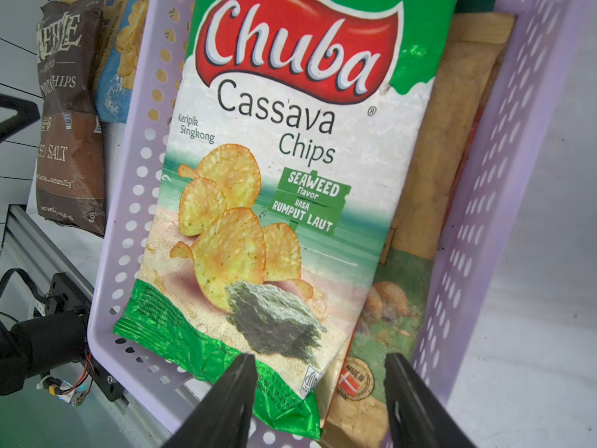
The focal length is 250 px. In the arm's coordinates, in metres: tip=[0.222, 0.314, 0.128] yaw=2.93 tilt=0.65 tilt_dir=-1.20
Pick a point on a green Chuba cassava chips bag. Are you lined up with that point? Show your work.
Green Chuba cassava chips bag: pixel (308, 80)
Where the gripper would land if lowered vertically: (354, 327)
Offset right in the image ≈ -0.026 m
Offset up in the image ≈ 0.134 m
Image right, in the arm's axes = (cos(yaw), sin(yaw)) = (cos(2.93), sin(2.93)) = (-0.978, 0.210)
Image up, in the arm's axes = (-sin(yaw), cos(yaw)) = (-0.210, -0.978)
Move = offset right × image right + offset up × image up = -0.026 × (-0.978, 0.210) + 0.134 × (-0.210, -0.978) = (-0.003, -0.137) m
Goal = tip + move = (0.222, 0.314) + (-0.003, -0.137) = (0.219, 0.177) m
Distance to move = √((-0.003)² + (-0.137)²) = 0.137 m
Lined up (within 0.02 m)? 0.137 ≥ 0.02, so no
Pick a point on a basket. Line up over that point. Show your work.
Basket: pixel (549, 24)
Where the gripper would land if lowered vertically: (354, 327)
Offset right in the image ≈ 0.090 m
Offset up in the image ≈ 0.135 m
Image right, in the arm's axes = (cos(yaw), sin(yaw)) = (cos(2.93), sin(2.93)) = (-0.978, 0.210)
Image up, in the arm's axes = (-sin(yaw), cos(yaw)) = (-0.210, -0.978)
Move = offset right × image right + offset up × image up = 0.090 × (-0.978, 0.210) + 0.135 × (-0.210, -0.978) = (-0.116, -0.113) m
Goal = tip + move = (0.222, 0.314) + (-0.116, -0.113) = (0.106, 0.201) m
Distance to move = √((-0.116)² + (-0.113)²) = 0.162 m
Lined up to begin with (within 0.02 m)? 0.162 ≥ 0.02, so no
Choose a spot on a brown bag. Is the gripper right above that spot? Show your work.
Brown bag: pixel (71, 161)
Where the gripper would land if lowered vertically: (354, 327)
Offset right in the image ≈ -0.373 m
Offset up in the image ≈ 0.135 m
Image right, in the arm's axes = (cos(yaw), sin(yaw)) = (cos(2.93), sin(2.93)) = (-0.978, 0.210)
Image up, in the arm's axes = (-sin(yaw), cos(yaw)) = (-0.210, -0.978)
Move = offset right × image right + offset up × image up = -0.373 × (-0.978, 0.210) + 0.135 × (-0.210, -0.978) = (0.336, -0.210) m
Goal = tip + move = (0.222, 0.314) + (0.336, -0.210) = (0.558, 0.104) m
Distance to move = √(0.336² + (-0.210)²) = 0.396 m
Lined up (within 0.02 m)? 0.396 ≥ 0.02, so no
